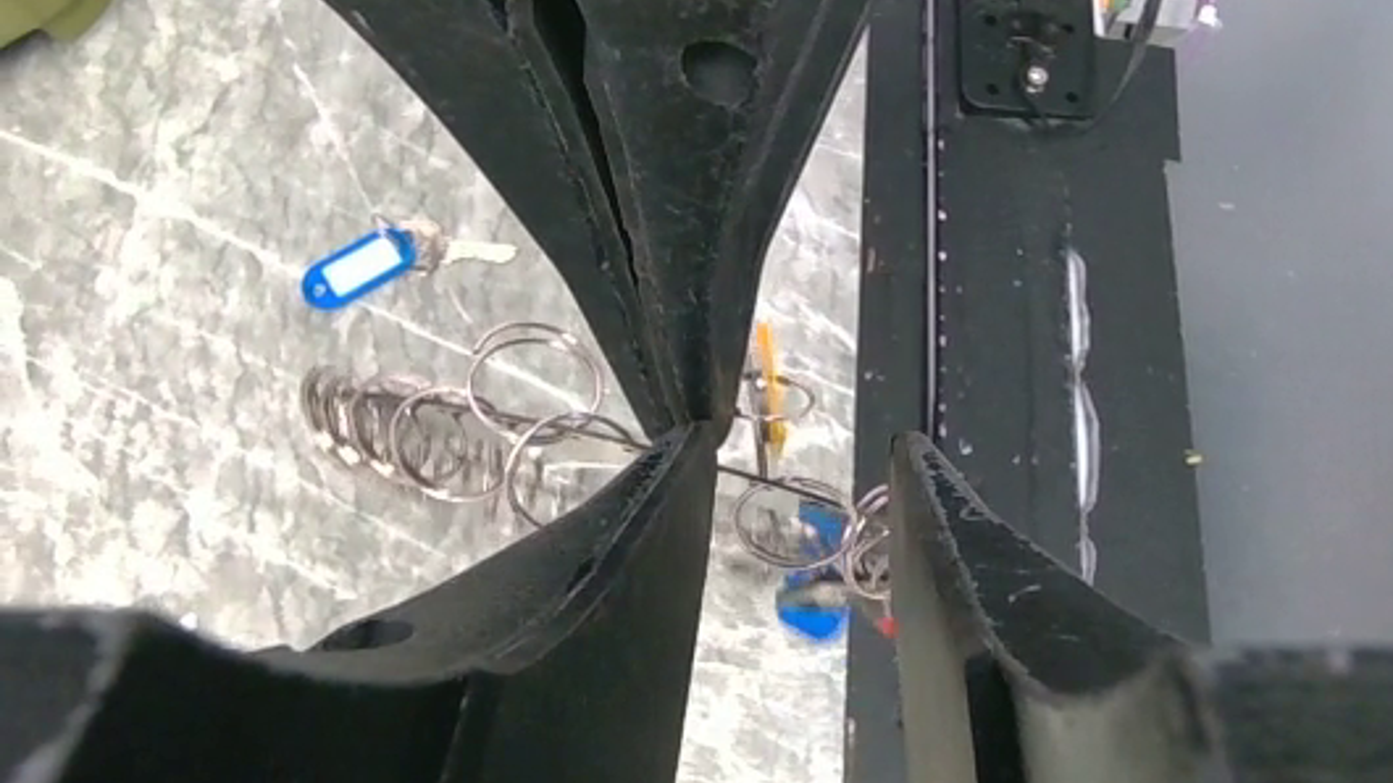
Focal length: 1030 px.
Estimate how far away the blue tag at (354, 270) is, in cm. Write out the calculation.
Actual span ≈ 5.1 cm
Endpoints: (305, 299), (412, 238)
Span in the image = sqrt((412 - 305)^2 + (299 - 238)^2) = 123 px
Depth = focal length * actual span / span in the image = 1030 * 5.1 / 123 = 42.7 cm
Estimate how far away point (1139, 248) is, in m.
0.49
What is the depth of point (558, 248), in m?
0.12
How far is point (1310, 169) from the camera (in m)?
0.52
